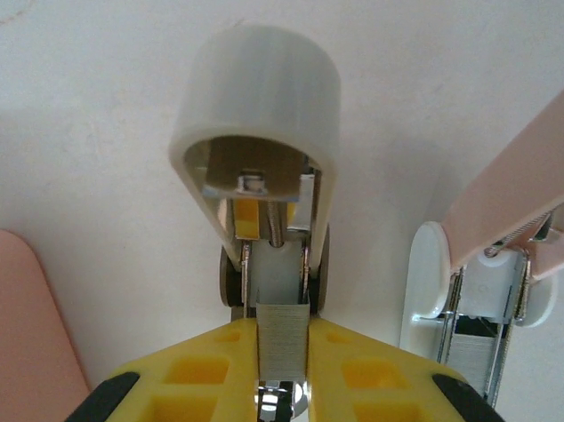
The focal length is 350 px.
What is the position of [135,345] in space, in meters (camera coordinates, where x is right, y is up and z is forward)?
(-0.050, -0.046, 0.118)

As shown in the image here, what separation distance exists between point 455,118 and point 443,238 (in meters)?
0.04

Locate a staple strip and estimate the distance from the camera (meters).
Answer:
(281,343), 0.088 meters

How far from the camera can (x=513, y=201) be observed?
6.1cm

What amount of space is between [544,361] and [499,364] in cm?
3.3

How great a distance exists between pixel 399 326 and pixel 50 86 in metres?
0.14

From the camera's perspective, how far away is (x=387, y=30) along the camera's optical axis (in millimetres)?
102

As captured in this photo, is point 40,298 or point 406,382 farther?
point 40,298

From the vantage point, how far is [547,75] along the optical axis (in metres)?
0.10

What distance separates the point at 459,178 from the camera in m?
0.10

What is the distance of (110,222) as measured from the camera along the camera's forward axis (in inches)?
4.49

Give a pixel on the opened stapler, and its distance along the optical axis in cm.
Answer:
[255, 97], 4.2 cm

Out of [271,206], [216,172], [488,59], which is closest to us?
[216,172]

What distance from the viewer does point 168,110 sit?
0.357ft

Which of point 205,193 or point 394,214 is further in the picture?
point 394,214

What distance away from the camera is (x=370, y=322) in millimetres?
112

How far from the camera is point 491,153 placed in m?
0.10

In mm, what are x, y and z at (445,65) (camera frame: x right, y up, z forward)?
(48, 43, 102)

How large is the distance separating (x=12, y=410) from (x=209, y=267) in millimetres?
61
